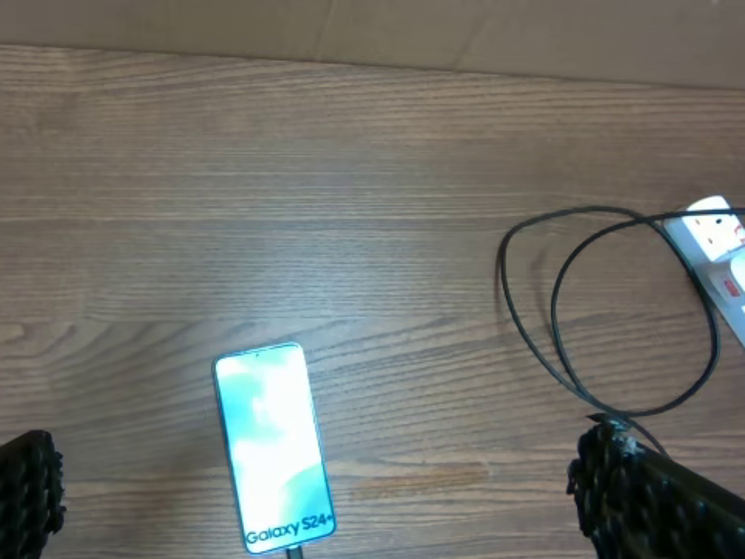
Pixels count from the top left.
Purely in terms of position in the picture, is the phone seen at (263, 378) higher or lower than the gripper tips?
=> higher
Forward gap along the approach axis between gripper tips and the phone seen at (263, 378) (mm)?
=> around 272 millimeters
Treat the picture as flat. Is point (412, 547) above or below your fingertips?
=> below
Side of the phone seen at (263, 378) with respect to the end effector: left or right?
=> left
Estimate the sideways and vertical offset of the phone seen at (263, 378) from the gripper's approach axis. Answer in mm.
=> left 34 millimeters; down 187 millimeters
